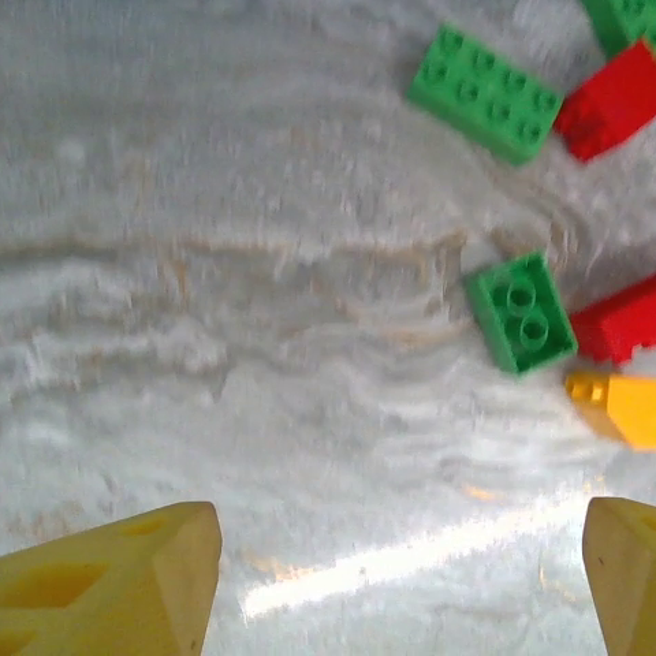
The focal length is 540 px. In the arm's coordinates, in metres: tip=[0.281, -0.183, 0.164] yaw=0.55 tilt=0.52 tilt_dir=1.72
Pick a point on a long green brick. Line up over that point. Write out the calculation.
Long green brick: at (621, 21)
Going straight down, the gripper lands at: (327, 416)
Gap right in the image ≈ 0.132 m
Gap up in the image ≈ 0.181 m
Image right, in the arm's axes = (cos(yaw), sin(yaw)) = (cos(0.55), sin(0.55)) = (0.853, 0.523)
Image up, in the arm's axes = (-sin(yaw), cos(yaw)) = (-0.523, 0.853)
Move = gap right · image right + gap up · image up = 0.132 · (0.853, 0.523) + 0.181 · (-0.523, 0.853) = (0.018, 0.223) m
Goal = tip + move = (0.281, -0.183) + (0.018, 0.223) = (0.299, 0.040) m
Distance to move = √(0.018² + 0.223²) = 0.224 m
Already lined up (within 0.02 m)? 0.224 ≥ 0.02, so no
